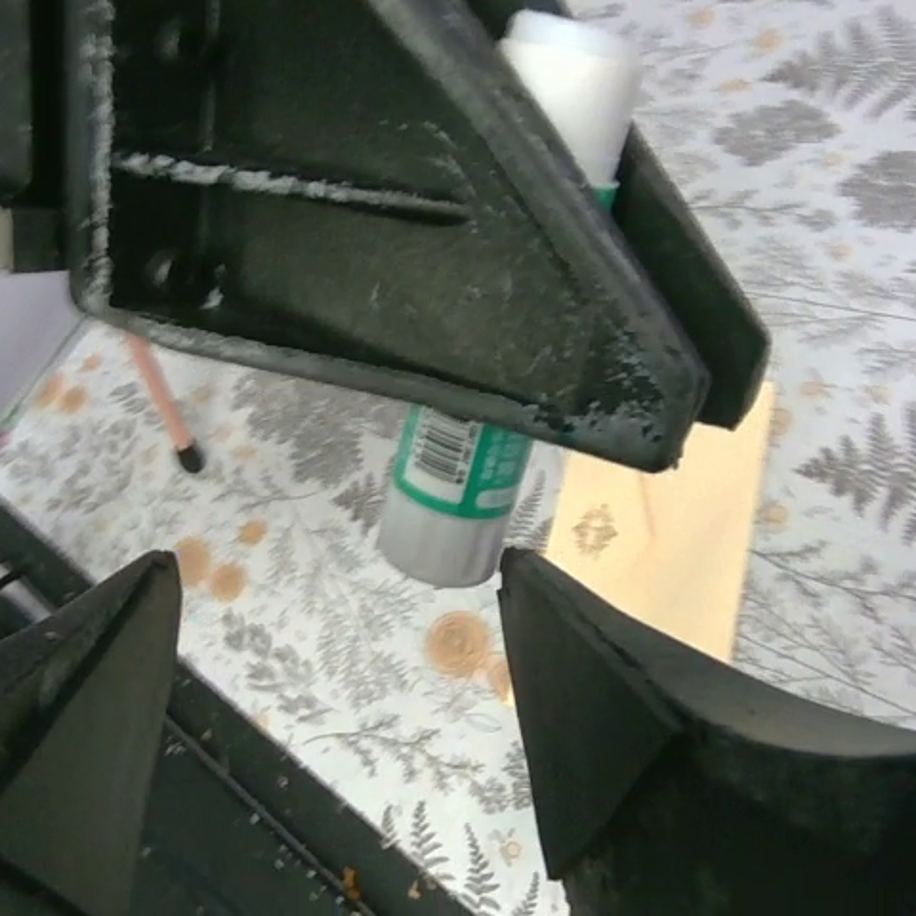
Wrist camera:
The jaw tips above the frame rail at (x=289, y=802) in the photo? Yes
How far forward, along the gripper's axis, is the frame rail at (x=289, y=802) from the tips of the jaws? 8.4 cm
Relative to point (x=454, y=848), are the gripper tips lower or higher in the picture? Higher
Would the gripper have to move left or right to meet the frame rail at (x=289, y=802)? Left
